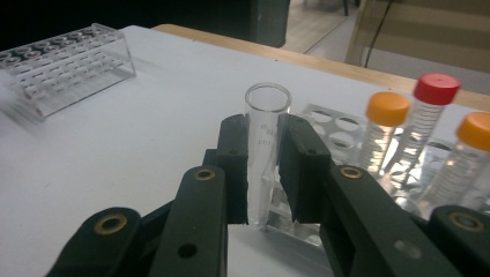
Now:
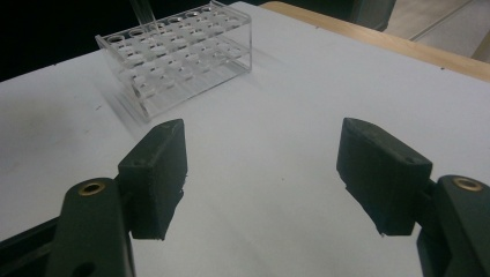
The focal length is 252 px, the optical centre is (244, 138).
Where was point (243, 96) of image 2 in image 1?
[127, 93]
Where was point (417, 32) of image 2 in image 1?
[311, 45]
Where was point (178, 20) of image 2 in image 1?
[63, 39]
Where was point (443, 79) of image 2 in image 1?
[274, 67]
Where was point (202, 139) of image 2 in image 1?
[91, 125]
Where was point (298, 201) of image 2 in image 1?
[160, 150]
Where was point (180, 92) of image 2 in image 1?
[72, 95]
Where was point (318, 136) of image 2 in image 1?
[180, 111]
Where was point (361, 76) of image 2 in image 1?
[219, 71]
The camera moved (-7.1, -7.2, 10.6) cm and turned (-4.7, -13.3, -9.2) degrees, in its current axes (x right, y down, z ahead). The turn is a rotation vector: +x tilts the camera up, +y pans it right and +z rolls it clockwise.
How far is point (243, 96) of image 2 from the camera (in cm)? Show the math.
Match in image 1: (127, 93)
Lens distortion: small
With the camera's turn undone = (127, 93) rotated by (4.7, 13.3, 9.2) degrees = (200, 63)
Parallax in x = 200 - 243 = -43 px
Pixels from centre = 200 - 244 = -44 px
Depth = (focal length * move right - pixels from centre * move ahead) / parallax = (252 * (-7.1) - (-44) * 10.6) / (-43) = (-1789.2 - (-466.4)) / (-43) = -1322.8 / (-43) = 30.8 cm
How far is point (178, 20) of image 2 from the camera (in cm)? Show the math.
Match in image 1: (63, 39)
Lens distortion: small
With the camera's turn undone = (63, 39) rotated by (4.7, 13.3, 9.2) degrees = (152, 6)
Parallax in x = 152 - 178 = -26 px
Pixels from centre = 152 - 244 = -92 px
Depth = (focal length * move right - pixels from centre * move ahead) / parallax = (252 * (-7.1) - (-92) * 10.6) / (-26) = (-1789.2 - (-975.2)) / (-26) = -814 / (-26) = 31.3 cm
